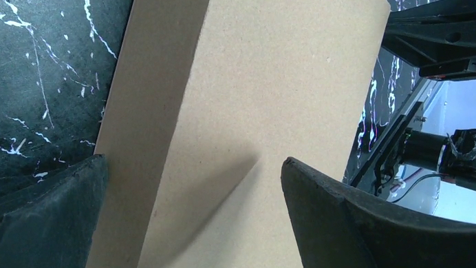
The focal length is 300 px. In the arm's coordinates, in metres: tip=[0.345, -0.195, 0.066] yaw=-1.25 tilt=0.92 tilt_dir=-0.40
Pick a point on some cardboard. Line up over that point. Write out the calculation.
Cardboard: at (255, 29)
Going straight down, the gripper lands at: (193, 160)
Offset right in the picture ~ 0.026 m
Offset up in the picture ~ 0.063 m
Picture right, in the arm's axes = (cos(yaw), sin(yaw)) = (cos(-1.25), sin(-1.25)) = (0.315, -0.949)
Picture up, in the arm's axes = (-sin(yaw), cos(yaw)) = (0.949, 0.315)
Move = offset right * picture right + offset up * picture up = 0.026 * (0.315, -0.949) + 0.063 * (0.949, 0.315) = (0.068, -0.005) m
Target = tip + move = (0.345, -0.195) + (0.068, -0.005) = (0.413, -0.200) m
Distance to move = sqrt(0.068**2 + (-0.005)**2) = 0.068 m
Lined up already (within 0.02 m)? 0.068 >= 0.02, so no
